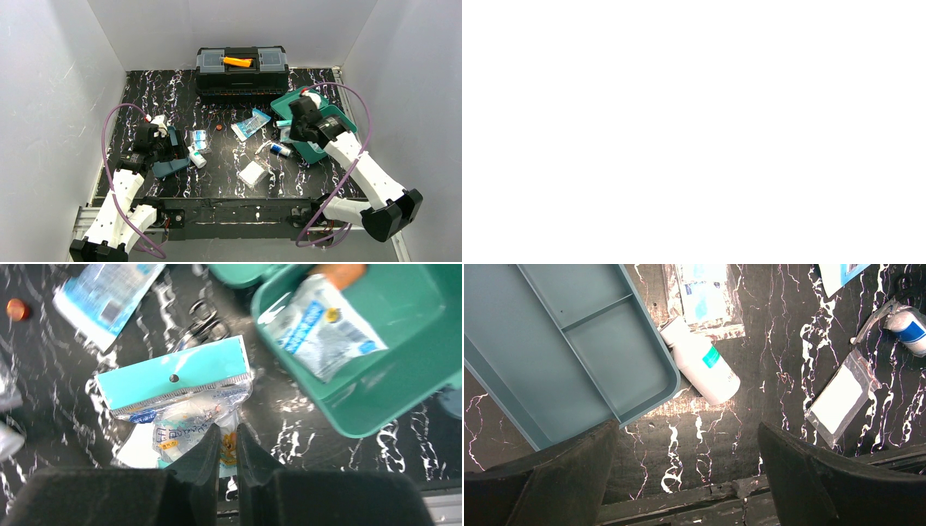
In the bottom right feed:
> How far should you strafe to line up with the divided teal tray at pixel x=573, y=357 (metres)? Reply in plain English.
Seen from the wrist camera, the divided teal tray at pixel x=573, y=357 is offset from the fingertips by 0.117 metres to the left.
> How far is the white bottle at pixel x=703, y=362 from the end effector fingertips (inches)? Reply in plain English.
The white bottle at pixel x=703, y=362 lies roughly 4.1 inches from the fingertips.
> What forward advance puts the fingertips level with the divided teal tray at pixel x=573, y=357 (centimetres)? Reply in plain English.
Only counting the approach direction, the divided teal tray at pixel x=573, y=357 is forward of the fingertip plane by 10.1 centimetres.
